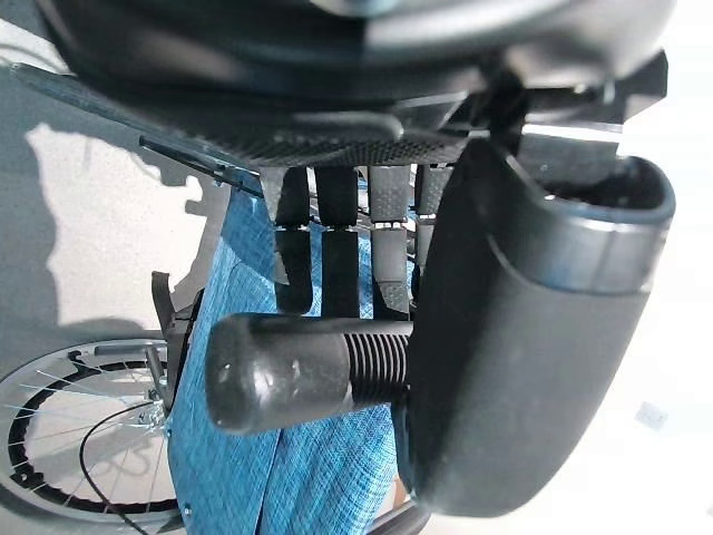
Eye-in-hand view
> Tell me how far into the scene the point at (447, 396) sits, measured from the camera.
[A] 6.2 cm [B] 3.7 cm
A
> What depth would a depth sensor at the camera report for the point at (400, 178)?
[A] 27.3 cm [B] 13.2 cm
B
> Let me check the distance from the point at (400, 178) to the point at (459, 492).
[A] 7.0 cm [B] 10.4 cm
B
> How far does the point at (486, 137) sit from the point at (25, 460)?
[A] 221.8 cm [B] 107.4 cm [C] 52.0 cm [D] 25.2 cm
B
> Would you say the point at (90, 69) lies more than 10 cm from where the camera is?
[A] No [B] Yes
A
